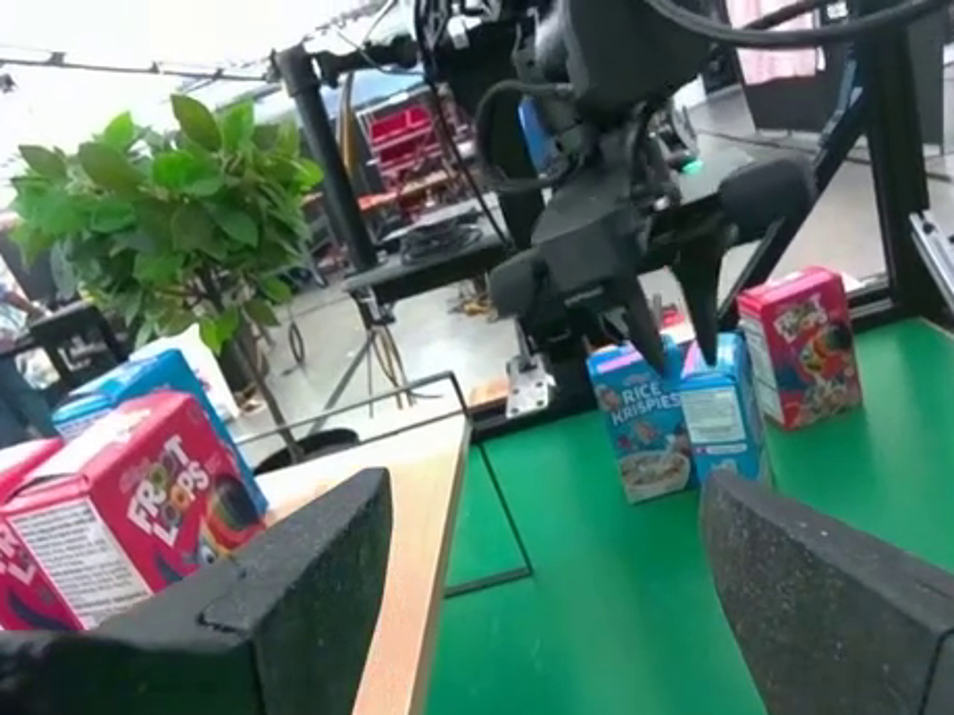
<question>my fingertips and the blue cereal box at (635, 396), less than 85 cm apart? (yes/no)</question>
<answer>Yes</answer>
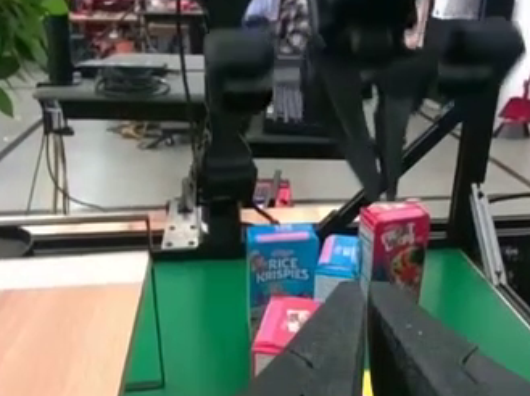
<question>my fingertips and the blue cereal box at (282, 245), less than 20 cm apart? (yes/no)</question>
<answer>No</answer>
